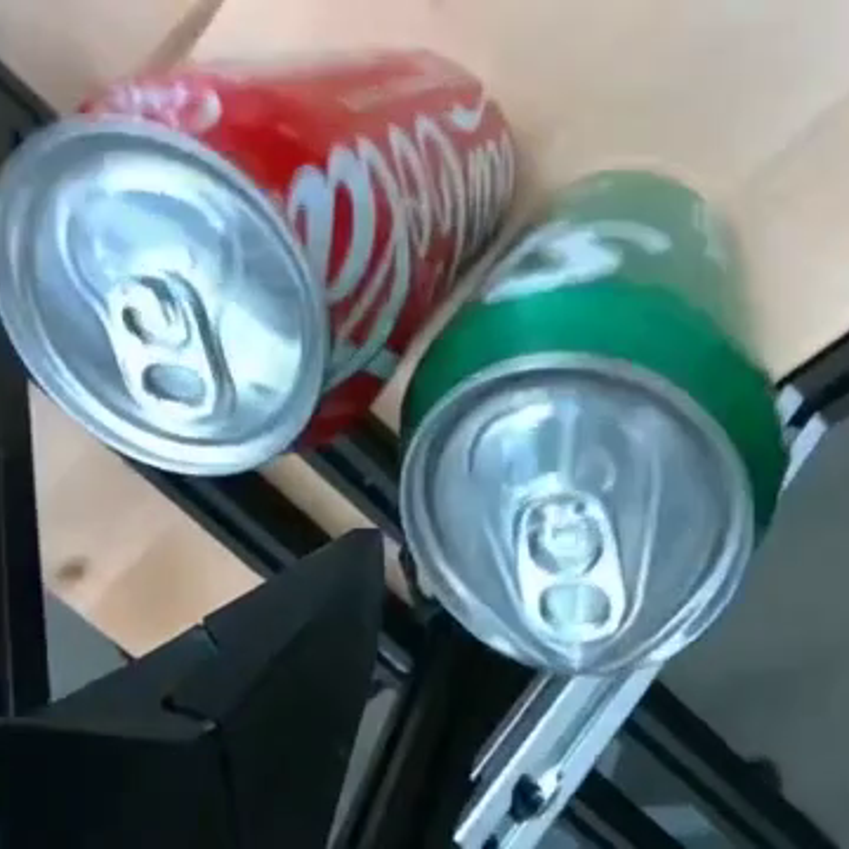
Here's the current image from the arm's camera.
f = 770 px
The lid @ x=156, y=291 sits 10.6cm from the camera.
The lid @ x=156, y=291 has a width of 5.4cm.
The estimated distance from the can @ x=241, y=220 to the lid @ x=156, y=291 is 1.7cm.
